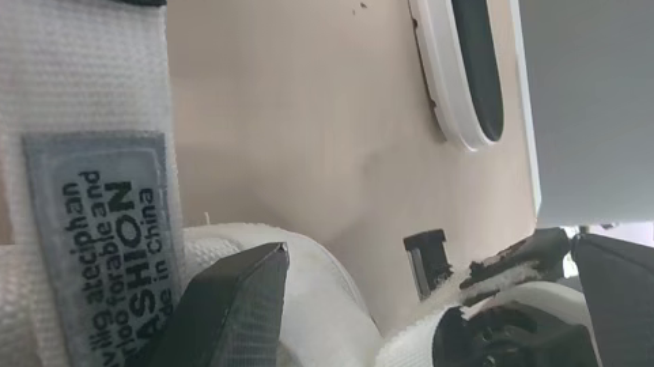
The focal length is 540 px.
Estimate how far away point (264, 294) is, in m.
0.086
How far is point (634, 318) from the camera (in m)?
0.079
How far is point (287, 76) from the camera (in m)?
0.161
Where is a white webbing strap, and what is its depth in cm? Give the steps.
Position in the image: (75, 63)
Opposite edges: (4, 179), (174, 157)
Size in pixels = √((174 - 4)² + (179 - 157)²) = 171 px
Actual size ≈ 2.2 cm
Distance = focal length · actual size / size in pixels = 540 · 2.2 / 171 = 6.9 cm
